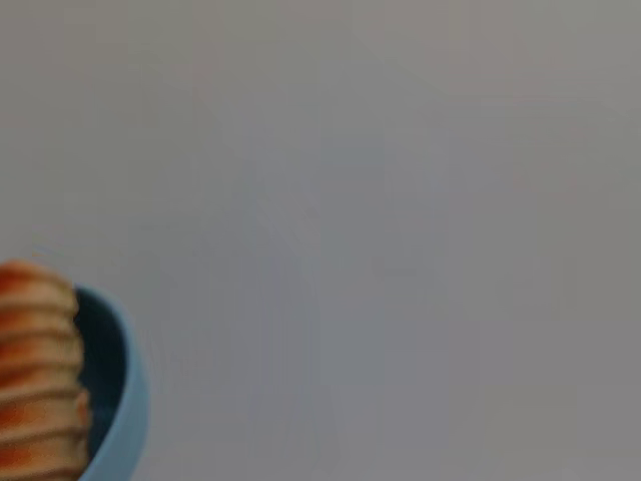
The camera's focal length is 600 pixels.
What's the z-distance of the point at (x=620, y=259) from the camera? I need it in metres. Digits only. 0.473
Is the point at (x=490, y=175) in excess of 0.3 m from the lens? yep
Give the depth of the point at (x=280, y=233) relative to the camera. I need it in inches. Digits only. 19.5
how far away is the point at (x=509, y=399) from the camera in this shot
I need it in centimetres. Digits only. 46.4
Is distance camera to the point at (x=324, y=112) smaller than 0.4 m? nope
